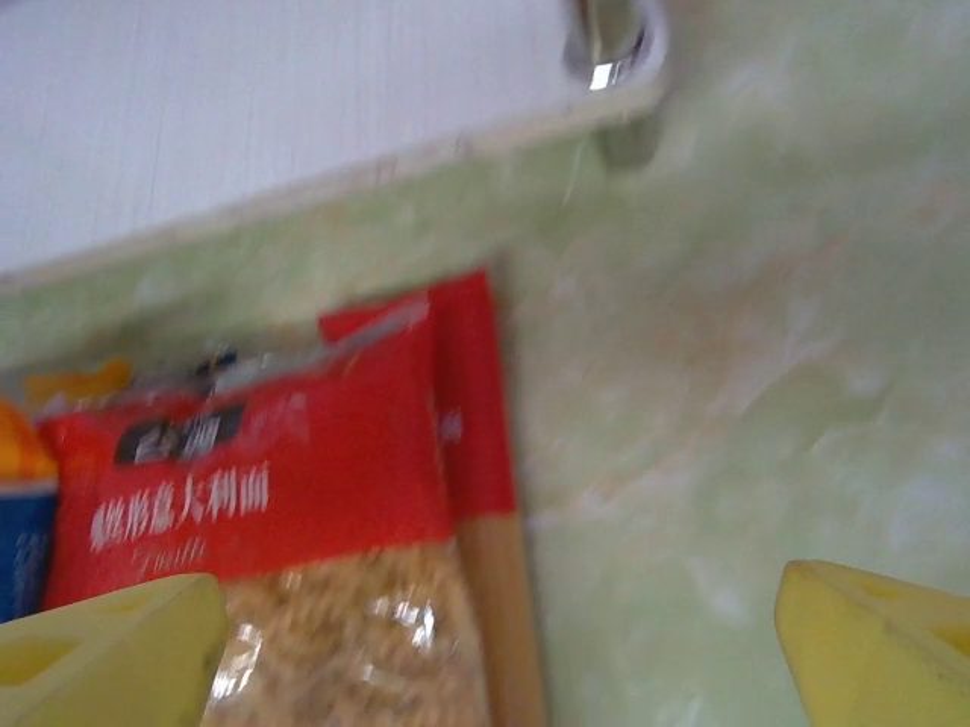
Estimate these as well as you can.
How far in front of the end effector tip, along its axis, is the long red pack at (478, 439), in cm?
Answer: About 12.8 centimeters along the axis.
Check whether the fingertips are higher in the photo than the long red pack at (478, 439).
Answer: No.
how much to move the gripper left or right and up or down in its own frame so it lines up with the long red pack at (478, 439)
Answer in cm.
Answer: The gripper should go 0.6 centimeters to the left and 5.2 centimeters down.
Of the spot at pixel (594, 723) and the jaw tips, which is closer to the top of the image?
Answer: The jaw tips are closer to the top edge than the spot at pixel (594, 723).
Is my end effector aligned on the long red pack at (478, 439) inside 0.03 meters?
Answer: no
